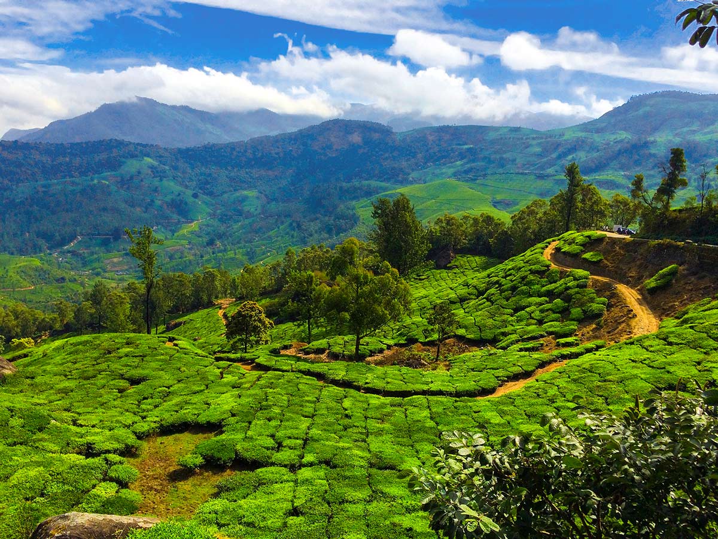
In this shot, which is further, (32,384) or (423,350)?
(423,350)

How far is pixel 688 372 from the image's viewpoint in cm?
2683

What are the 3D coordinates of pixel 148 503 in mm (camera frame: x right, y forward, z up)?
(-10292, 18688, -11431)

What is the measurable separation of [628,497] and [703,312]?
140 feet

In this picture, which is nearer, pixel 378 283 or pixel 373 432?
pixel 373 432

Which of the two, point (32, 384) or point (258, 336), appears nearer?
point (32, 384)

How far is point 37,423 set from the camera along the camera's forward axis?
22.9 m

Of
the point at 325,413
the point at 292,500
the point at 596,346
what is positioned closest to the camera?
the point at 292,500

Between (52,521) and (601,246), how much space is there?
226 ft

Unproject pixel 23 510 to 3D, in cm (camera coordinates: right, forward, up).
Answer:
(-1408, 1608, -1011)

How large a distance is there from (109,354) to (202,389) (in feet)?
42.6

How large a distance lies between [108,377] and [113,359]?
4415mm

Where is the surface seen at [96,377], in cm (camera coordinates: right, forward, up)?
(-2262, 3294, -929)

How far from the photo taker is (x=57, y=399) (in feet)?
92.6

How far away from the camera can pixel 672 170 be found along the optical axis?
6347 centimetres

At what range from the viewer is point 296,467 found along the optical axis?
2145 cm

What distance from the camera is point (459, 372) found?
132ft

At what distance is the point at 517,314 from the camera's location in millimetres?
53875

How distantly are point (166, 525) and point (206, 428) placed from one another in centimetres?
1333

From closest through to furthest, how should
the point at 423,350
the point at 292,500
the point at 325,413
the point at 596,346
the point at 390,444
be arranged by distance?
the point at 292,500 < the point at 390,444 < the point at 325,413 < the point at 596,346 < the point at 423,350

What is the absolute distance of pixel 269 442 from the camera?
23688mm

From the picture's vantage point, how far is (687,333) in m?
33.2

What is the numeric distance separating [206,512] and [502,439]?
16.2 m
